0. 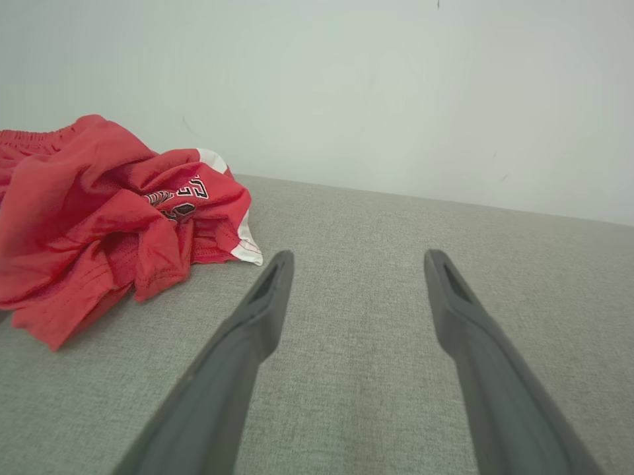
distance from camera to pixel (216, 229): 28 centimetres
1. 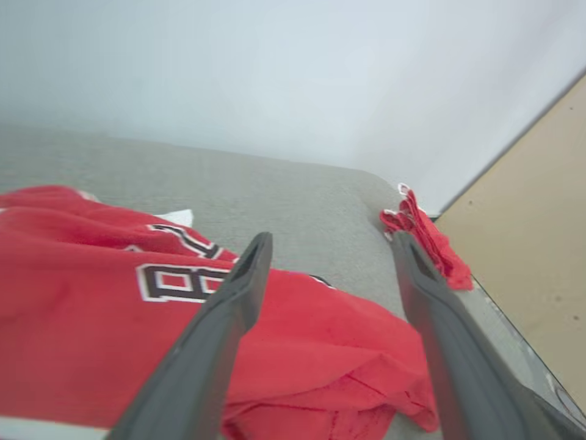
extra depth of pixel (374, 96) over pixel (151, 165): 28 centimetres
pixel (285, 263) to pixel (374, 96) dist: 46 centimetres
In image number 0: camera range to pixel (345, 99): 54 centimetres
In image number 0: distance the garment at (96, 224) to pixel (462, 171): 55 centimetres
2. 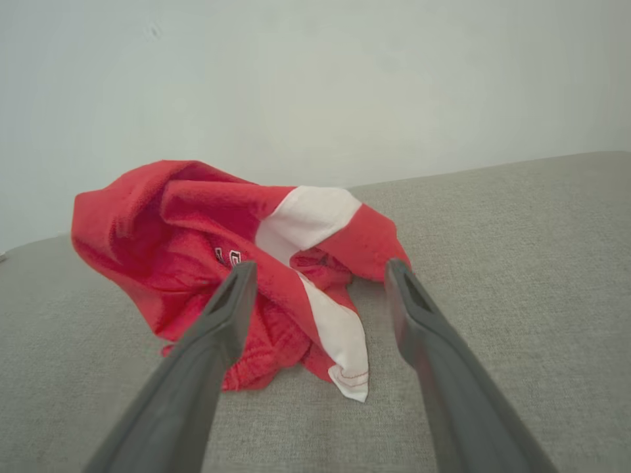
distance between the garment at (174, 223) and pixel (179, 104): 45 centimetres
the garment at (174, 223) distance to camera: 20 centimetres
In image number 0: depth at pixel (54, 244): 22 centimetres
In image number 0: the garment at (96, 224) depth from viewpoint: 23 centimetres
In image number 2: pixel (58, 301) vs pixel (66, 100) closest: pixel (58, 301)
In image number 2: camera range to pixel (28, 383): 25 centimetres
